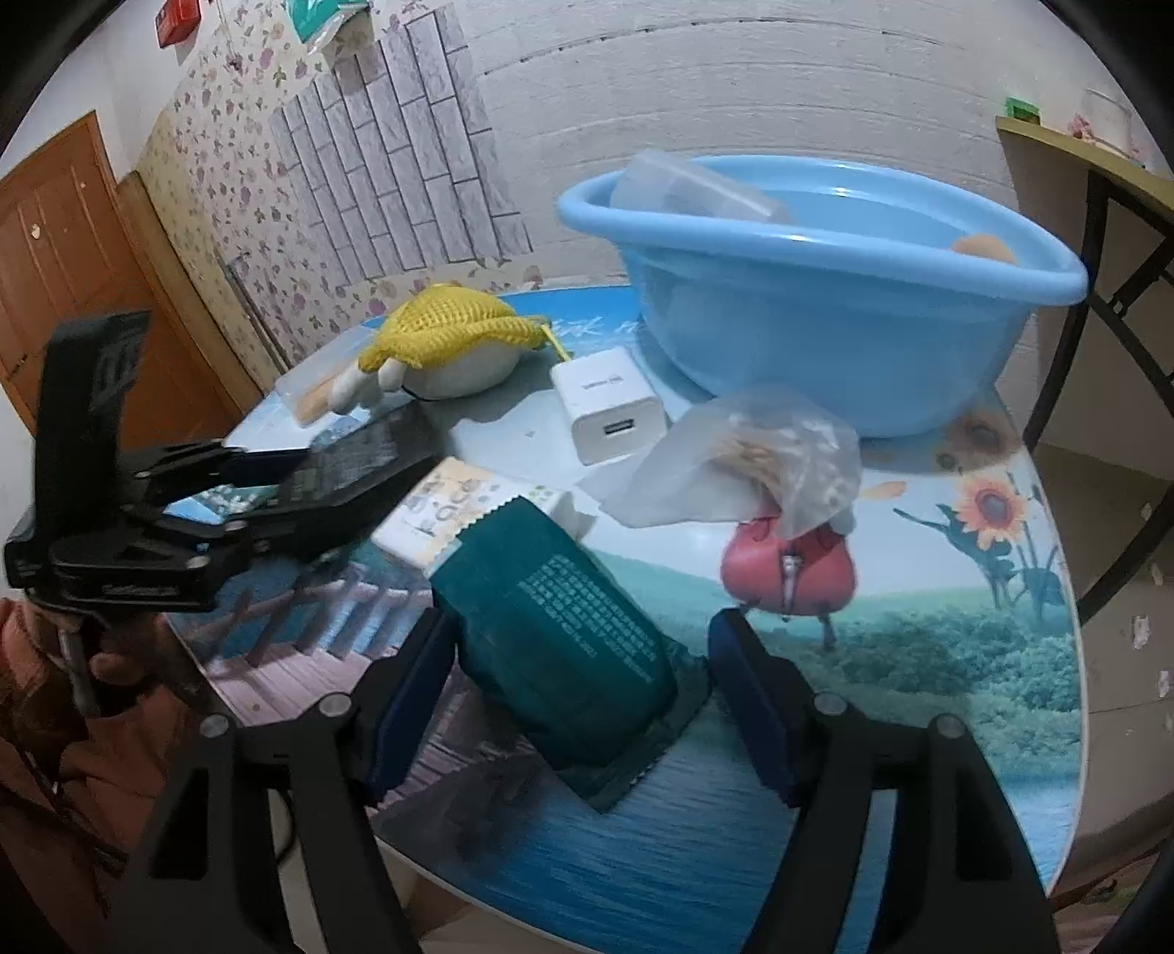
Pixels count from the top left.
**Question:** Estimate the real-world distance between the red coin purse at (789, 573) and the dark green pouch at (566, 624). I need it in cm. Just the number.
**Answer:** 7.3

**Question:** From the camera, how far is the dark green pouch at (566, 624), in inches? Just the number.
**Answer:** 4.5

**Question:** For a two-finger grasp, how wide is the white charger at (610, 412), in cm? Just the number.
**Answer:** 3.4

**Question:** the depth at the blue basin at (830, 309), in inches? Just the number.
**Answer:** 4.2

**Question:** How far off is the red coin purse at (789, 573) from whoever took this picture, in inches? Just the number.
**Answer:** 5.2

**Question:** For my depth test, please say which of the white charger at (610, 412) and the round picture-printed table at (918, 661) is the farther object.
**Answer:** white charger

